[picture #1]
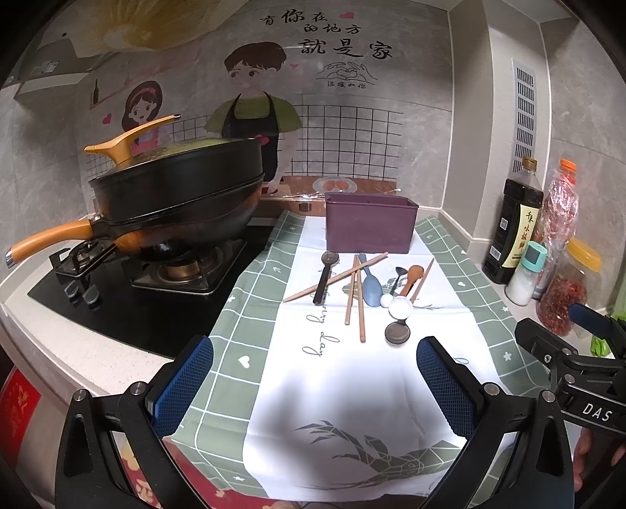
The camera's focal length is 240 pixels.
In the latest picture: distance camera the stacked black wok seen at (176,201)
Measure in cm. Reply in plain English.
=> Looking through the camera, the stacked black wok seen at (176,201) is about 25.3 cm away.
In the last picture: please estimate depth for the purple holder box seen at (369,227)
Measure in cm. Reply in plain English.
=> In camera coordinates, the purple holder box seen at (369,227) has a depth of 46.8 cm.
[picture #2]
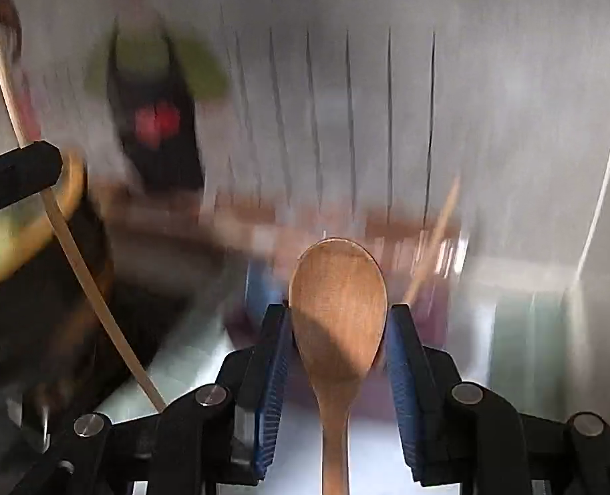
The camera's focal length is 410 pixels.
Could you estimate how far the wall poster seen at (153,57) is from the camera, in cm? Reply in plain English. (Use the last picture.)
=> The camera depth at the wall poster seen at (153,57) is 44.4 cm.
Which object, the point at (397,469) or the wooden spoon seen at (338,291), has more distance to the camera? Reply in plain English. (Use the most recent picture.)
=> Between the point at (397,469) and the wooden spoon seen at (338,291), the more distant from the lens is the point at (397,469).
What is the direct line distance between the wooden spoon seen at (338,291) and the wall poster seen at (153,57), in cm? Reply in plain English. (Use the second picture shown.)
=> The distance of the wooden spoon seen at (338,291) from the wall poster seen at (153,57) is about 44.8 cm.
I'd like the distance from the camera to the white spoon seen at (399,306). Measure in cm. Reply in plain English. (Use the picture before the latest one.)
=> The camera sees the white spoon seen at (399,306) at a depth of 32.8 cm.
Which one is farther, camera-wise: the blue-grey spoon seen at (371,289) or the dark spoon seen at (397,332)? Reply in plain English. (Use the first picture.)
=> Between the blue-grey spoon seen at (371,289) and the dark spoon seen at (397,332), the object deeper in the scene is the blue-grey spoon.
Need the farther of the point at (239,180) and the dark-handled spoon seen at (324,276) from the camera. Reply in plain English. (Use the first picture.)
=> Ranking the point at (239,180) and the dark-handled spoon seen at (324,276) by depth, the farther comes out as the dark-handled spoon seen at (324,276).
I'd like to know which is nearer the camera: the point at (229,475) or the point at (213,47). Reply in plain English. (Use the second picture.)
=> Comparing how far the point at (229,475) and the point at (213,47) are from the camera, the nearer is the point at (229,475).
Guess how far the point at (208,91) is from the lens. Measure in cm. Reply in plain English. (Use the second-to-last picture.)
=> Measured from the camera, the point at (208,91) is 49.4 cm away.
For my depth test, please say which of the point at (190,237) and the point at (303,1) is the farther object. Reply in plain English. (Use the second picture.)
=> Between the point at (190,237) and the point at (303,1), the object deeper in the scene is the point at (190,237).
